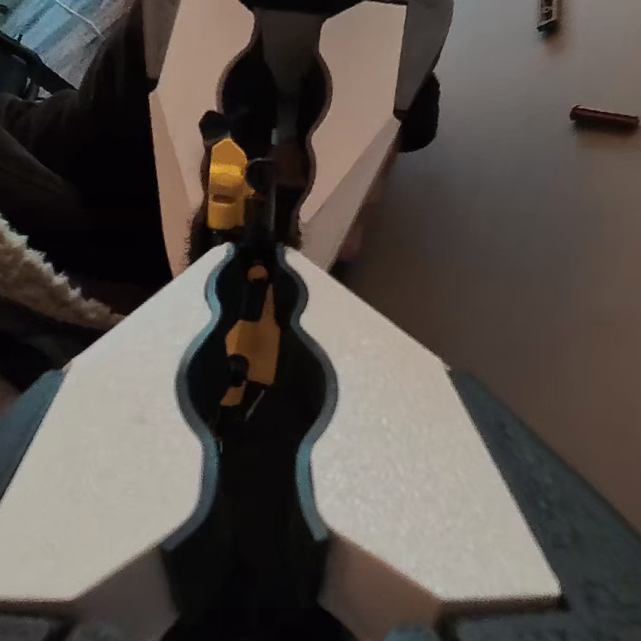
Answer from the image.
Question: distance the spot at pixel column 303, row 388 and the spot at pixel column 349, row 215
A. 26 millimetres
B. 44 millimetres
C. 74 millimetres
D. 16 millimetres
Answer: C

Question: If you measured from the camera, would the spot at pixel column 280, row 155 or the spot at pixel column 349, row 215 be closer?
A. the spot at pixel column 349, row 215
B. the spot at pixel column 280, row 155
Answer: A

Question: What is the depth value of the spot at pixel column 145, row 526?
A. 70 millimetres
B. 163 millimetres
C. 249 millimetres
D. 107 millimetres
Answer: A

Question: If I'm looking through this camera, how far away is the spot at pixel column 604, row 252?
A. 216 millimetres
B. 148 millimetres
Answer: A

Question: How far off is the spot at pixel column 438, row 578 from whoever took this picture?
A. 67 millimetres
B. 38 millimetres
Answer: A

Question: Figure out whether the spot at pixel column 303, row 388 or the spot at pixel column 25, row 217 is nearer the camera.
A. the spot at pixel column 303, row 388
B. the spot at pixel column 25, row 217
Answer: A

